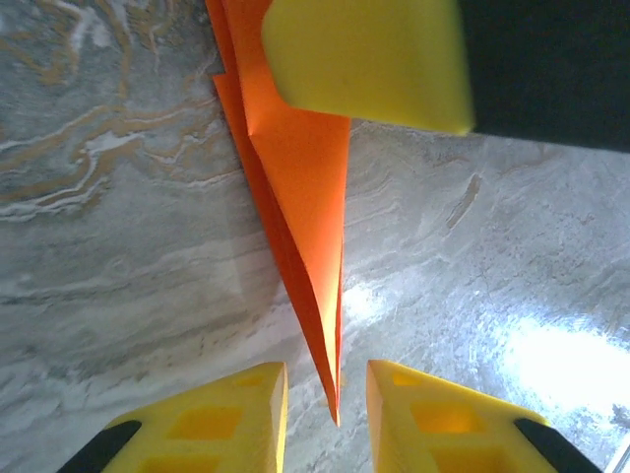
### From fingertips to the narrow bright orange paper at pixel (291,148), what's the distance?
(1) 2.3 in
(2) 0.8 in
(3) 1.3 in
(1) 2.3 in

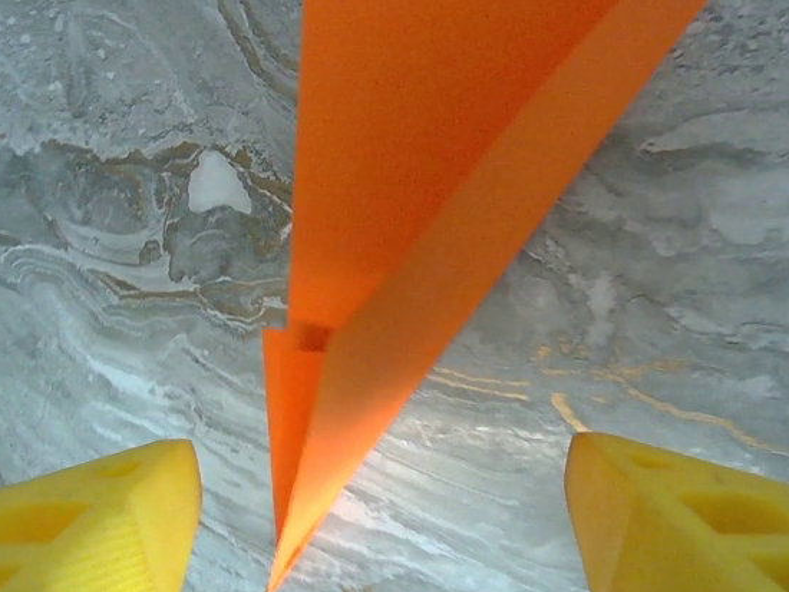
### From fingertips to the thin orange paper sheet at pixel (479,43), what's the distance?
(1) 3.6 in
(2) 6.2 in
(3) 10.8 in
(1) 3.6 in

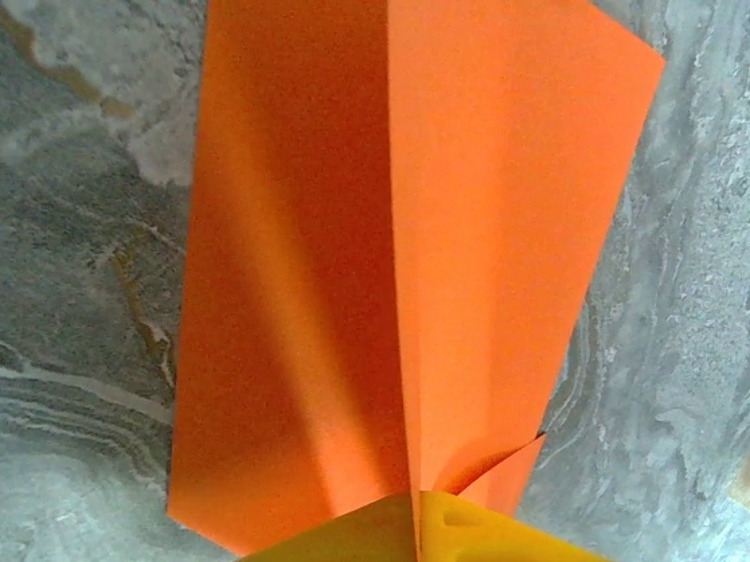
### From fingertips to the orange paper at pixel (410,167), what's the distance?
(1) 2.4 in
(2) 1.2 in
(1) 2.4 in

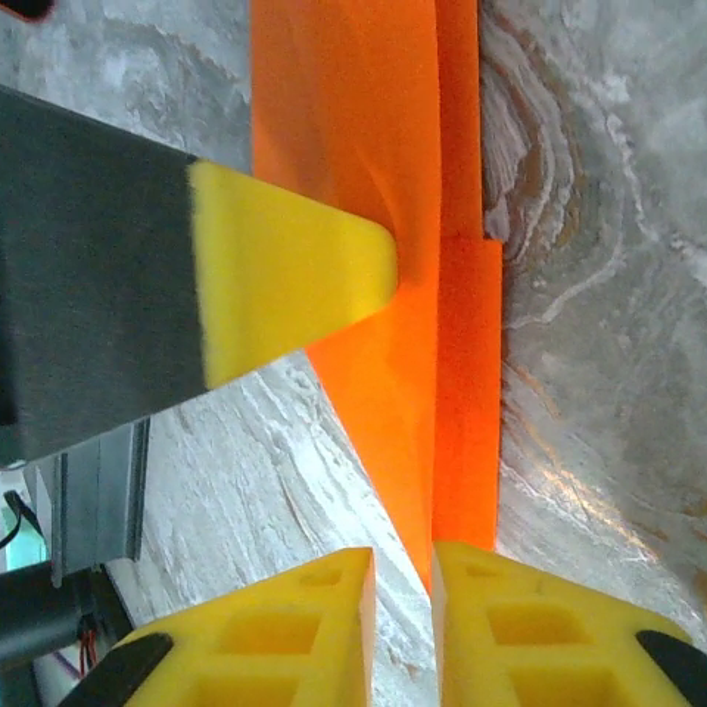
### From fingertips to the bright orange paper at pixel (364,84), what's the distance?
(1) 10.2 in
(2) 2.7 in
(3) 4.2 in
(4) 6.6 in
(3) 4.2 in

